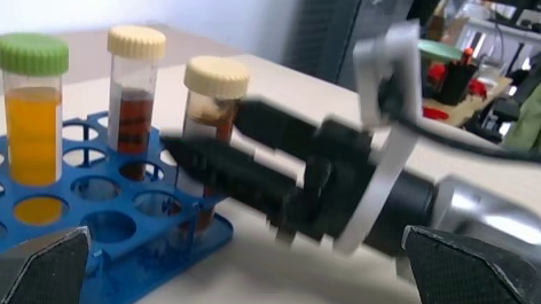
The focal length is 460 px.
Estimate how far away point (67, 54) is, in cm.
22.7
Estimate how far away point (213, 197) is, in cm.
26.7
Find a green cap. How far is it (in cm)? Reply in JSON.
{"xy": [21, 53], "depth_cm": 21.0}
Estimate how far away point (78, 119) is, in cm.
32.5
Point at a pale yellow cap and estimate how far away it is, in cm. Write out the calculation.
Location: (212, 76)
Edge pixels: (186, 71), (247, 83)
Size in the image = √((247 - 186)² + (83 - 71)²) = 62 px
True size ≈ 3.2 cm
Depth = focal length · true size / size in the image = 460 · 3.2 / 62 = 23.7 cm
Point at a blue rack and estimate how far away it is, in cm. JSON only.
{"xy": [141, 221], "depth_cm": 23.7}
